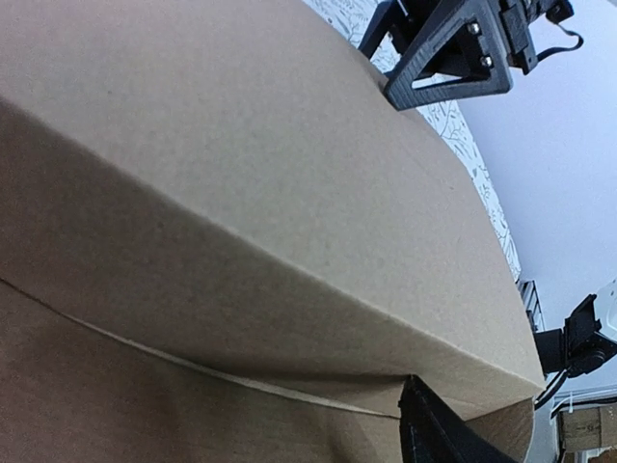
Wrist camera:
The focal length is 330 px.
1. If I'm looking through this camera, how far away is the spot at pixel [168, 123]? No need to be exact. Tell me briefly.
Relative to the camera, the spot at pixel [168, 123] sits at a depth of 2in.
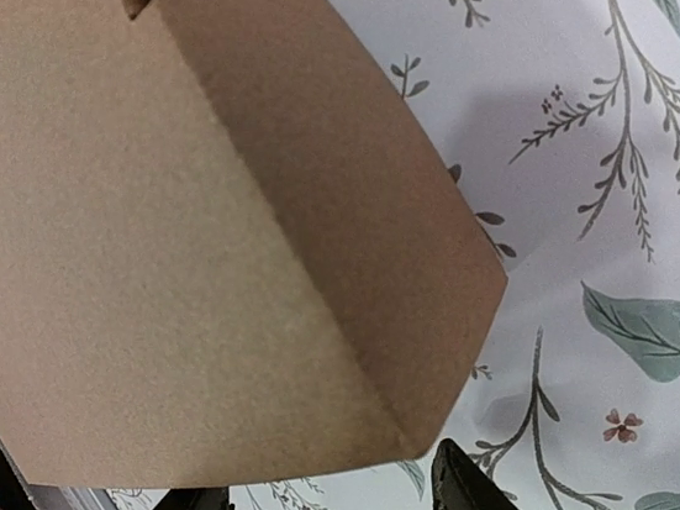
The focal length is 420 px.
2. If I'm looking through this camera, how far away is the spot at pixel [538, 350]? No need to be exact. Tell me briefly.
Relative to the camera, the spot at pixel [538, 350] sits at a depth of 4in.
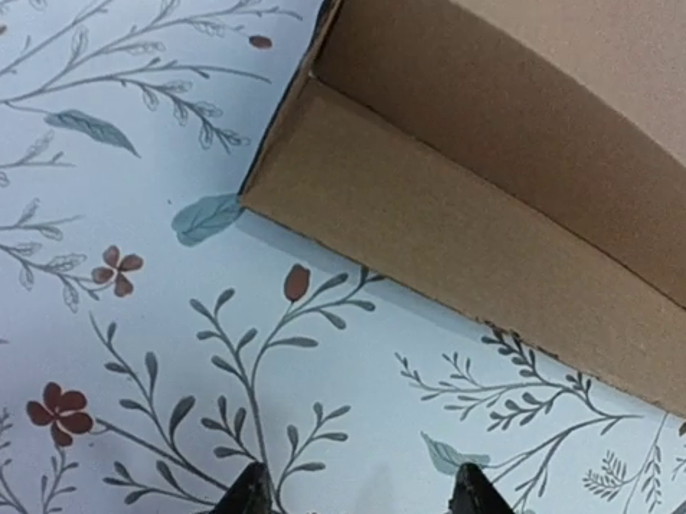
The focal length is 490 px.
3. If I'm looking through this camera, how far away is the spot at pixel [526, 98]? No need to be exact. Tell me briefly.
Relative to the camera, the spot at pixel [526, 98] sits at a depth of 5in.
